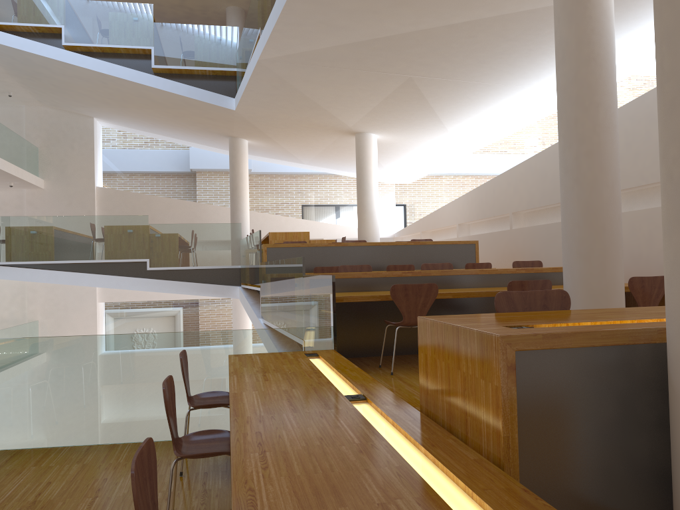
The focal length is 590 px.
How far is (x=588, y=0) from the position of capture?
4339mm

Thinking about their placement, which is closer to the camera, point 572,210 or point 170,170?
point 572,210

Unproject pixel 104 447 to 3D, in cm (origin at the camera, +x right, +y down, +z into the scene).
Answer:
(-162, 133, 406)

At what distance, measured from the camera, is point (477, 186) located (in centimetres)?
1051

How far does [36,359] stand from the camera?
410 cm

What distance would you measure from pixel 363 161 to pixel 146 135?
6.53 metres

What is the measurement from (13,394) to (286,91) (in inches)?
243

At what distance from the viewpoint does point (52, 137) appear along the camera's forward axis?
1414cm

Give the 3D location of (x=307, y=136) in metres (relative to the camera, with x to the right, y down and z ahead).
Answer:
(-0.67, -2.45, 12.18)

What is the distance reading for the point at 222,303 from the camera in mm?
15138

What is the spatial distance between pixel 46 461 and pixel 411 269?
5059 mm

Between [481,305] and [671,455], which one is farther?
[481,305]

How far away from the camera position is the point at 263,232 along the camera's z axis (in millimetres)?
15142

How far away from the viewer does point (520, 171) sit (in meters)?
8.98

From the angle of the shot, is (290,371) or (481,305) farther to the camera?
(481,305)

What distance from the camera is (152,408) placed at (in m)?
4.18

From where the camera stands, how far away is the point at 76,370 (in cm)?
413

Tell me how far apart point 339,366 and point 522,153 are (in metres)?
6.70

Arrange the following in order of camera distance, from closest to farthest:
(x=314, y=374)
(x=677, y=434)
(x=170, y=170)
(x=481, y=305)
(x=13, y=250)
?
(x=677, y=434) → (x=314, y=374) → (x=481, y=305) → (x=13, y=250) → (x=170, y=170)

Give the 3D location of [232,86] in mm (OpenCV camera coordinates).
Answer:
(-1996, -3132, 10958)

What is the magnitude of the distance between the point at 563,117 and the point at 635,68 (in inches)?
114

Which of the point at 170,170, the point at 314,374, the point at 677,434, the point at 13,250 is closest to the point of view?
the point at 677,434

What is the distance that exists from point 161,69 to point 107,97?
203 cm
